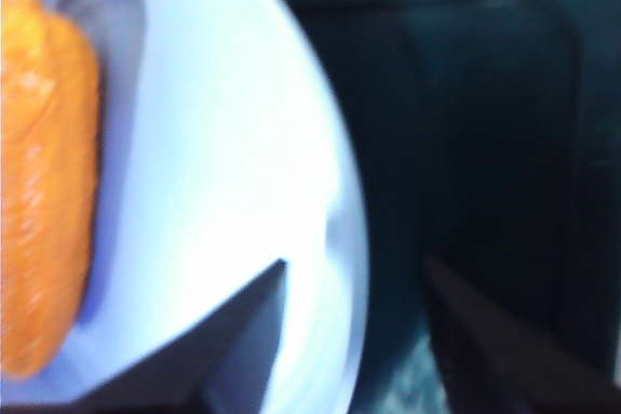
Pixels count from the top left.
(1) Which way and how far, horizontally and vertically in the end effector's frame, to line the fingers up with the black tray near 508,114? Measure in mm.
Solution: 35 millimetres to the right, then 40 millimetres up.
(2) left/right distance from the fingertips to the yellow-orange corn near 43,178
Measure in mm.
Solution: 99 millimetres to the left.
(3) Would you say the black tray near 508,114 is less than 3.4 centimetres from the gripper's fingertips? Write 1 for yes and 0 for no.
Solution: 0
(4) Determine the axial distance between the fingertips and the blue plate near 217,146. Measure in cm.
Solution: 4.1 centimetres.
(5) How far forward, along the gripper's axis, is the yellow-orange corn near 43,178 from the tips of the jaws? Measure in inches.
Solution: 1.5 inches.
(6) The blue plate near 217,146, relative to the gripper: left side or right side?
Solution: Left.
